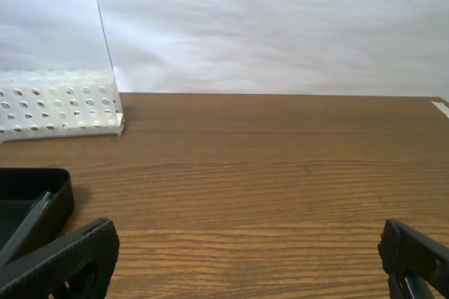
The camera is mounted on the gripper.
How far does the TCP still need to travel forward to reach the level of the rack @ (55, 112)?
About 0.281 metres along the axis.
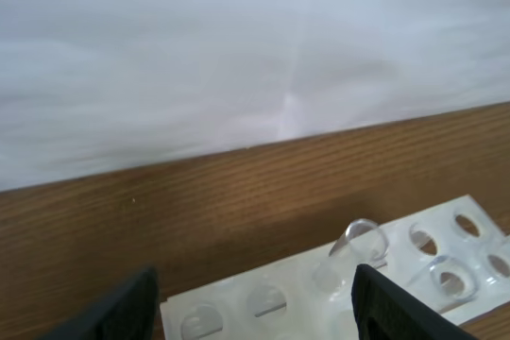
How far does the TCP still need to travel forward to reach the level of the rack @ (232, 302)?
About 0.022 metres along the axis.
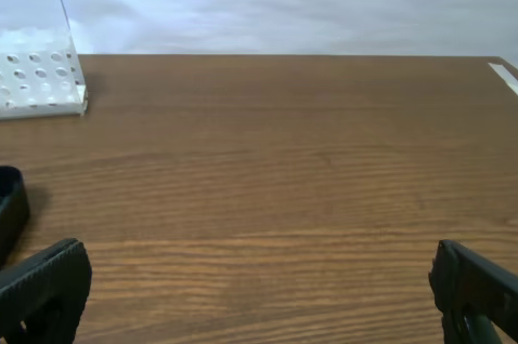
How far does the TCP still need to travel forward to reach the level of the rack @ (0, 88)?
About 0.286 metres along the axis.
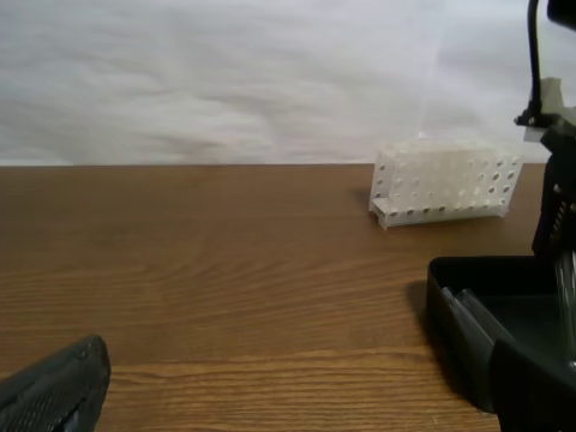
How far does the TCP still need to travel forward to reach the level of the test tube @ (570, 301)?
About 0.168 metres along the axis.
